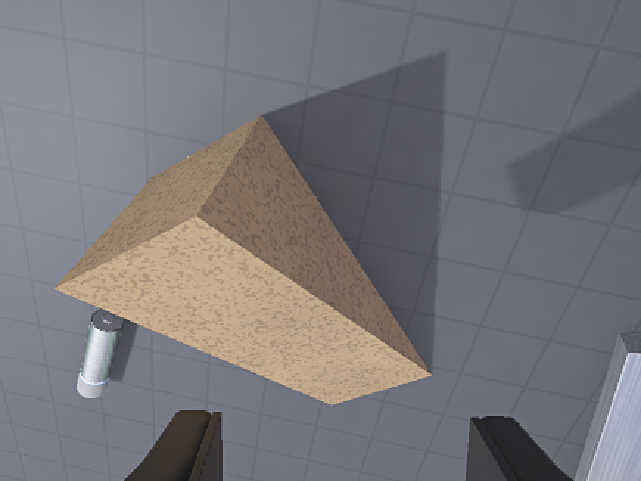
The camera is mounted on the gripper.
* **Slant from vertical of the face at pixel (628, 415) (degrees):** 90
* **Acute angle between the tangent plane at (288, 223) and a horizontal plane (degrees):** 90
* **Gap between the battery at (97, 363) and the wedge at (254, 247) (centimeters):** 5.8
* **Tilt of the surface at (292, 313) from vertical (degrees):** 63
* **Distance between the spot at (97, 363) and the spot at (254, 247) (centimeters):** 14.4
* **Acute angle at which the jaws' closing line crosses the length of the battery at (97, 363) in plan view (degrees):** 70
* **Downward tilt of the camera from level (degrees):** 56
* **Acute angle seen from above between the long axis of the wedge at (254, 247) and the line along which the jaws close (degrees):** 57
